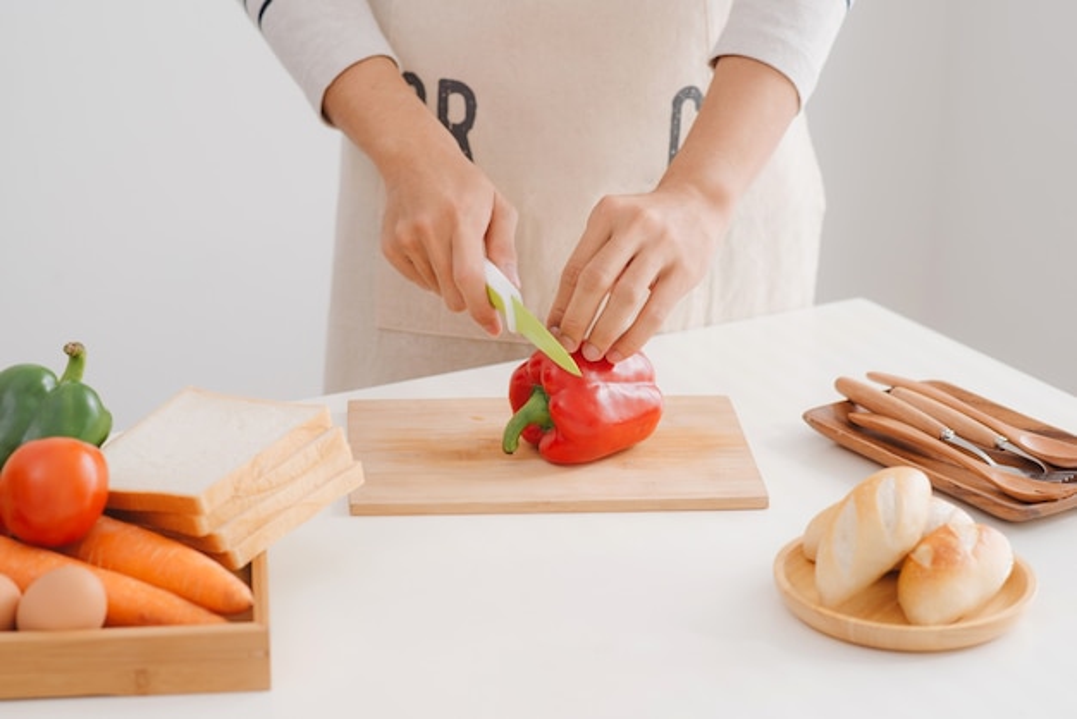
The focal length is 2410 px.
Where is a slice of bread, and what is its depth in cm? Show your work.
Location: (258, 491)
Edges: (117, 518), (350, 453)
Size in the image = √((350 - 117)² + (518 - 453)²) = 242 px
Physical size ≈ 13.7 cm
Distance from the camera = focal length · physical size / size in the image = 2410 · 13.7 / 242 = 136.4 cm
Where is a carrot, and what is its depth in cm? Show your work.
Location: (162, 565)
Edges: (59, 547), (253, 601)
Size in the image = √((253 - 59)² + (601 - 547)²) = 201 px
Physical size ≈ 10.8 cm
Distance from the camera = focal length · physical size / size in the image = 2410 · 10.8 / 201 = 129.5 cm
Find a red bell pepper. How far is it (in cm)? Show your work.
Location: (582, 408)
Edges: (513, 415), (661, 399)
Size in the image = √((661 - 513)² + (415 - 399)²) = 149 px
Physical size ≈ 9.5 cm
Distance from the camera = focal length · physical size / size in the image = 2410 · 9.5 / 149 = 153.7 cm
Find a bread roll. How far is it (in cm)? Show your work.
Location: (871, 532)
Edges: (819, 599), (919, 470)
Size in the image = √((919 - 819)² + (599 - 470)²) = 163 px
Physical size ≈ 9.0 cm
Distance from the camera = focal length · physical size / size in the image = 2410 · 9.0 / 163 = 133.1 cm
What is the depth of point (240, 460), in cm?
136.4
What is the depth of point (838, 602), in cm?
133.1
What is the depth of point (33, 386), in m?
1.39
